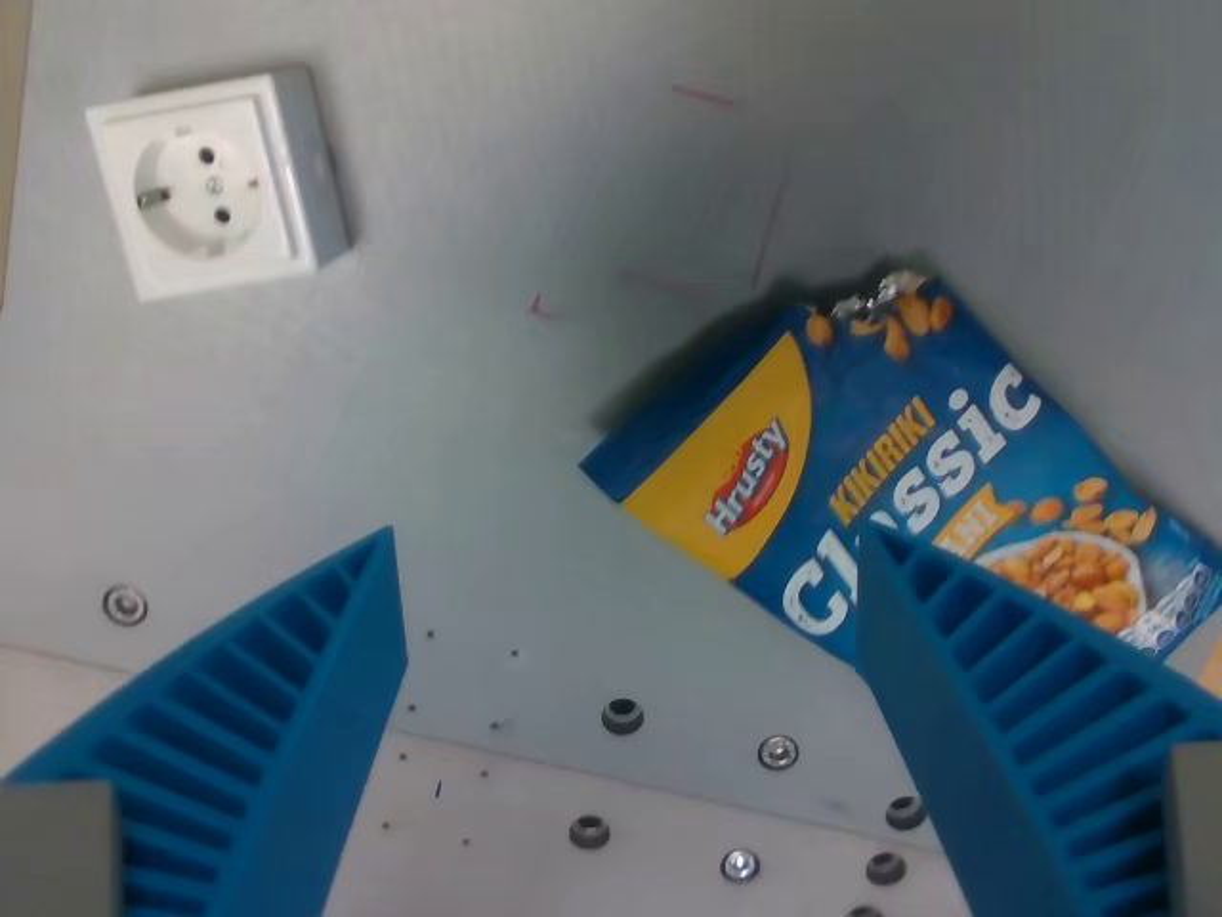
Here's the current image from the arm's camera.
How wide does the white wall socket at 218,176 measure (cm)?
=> Approximately 7.2 cm
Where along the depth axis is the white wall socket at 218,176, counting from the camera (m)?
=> Approximately 0.383 m
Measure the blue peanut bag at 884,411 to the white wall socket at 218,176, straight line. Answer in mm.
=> Approximately 242 mm
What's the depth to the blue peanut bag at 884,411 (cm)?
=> Approximately 41.4 cm
